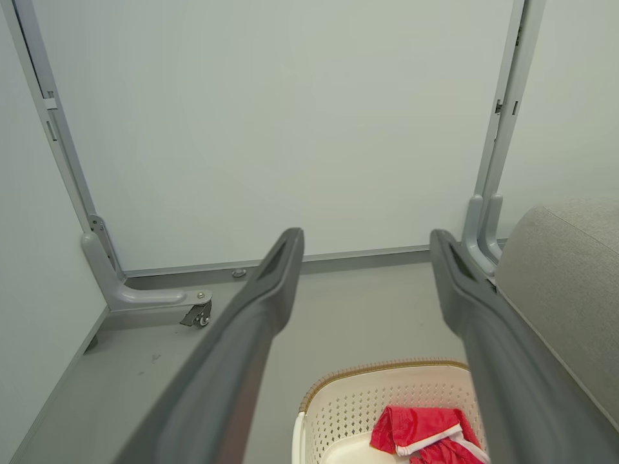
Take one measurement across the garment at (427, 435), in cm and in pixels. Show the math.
True size: about 16.3 cm
Edge pixels: (372, 433), (476, 437)
Size in the image = sqrt((476 - 372)^2 + (437 - 433)^2) = 104 px
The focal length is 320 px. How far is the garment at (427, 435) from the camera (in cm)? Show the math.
Depth = focal length * true size / size in the image = 320 * 16.3 / 104 = 50.2 cm
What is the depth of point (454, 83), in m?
0.729
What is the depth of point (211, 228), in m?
0.753
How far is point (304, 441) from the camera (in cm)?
37.7
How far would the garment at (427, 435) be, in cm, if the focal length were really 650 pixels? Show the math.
Depth = focal length * true size / size in the image = 650 * 16.3 / 104 = 101.9 cm
